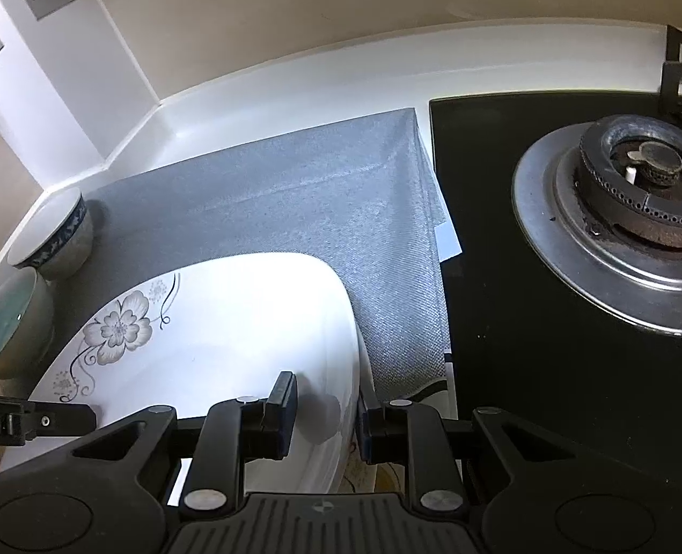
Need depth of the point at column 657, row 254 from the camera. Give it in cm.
18.5 centimetres.

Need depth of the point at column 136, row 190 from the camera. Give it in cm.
41.2 centimetres.

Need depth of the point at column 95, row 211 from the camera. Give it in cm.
42.2 centimetres.

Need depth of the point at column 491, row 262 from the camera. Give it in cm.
23.2 centimetres.

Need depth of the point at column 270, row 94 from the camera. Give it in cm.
46.5 centimetres.

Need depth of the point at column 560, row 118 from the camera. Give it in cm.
30.4 centimetres.

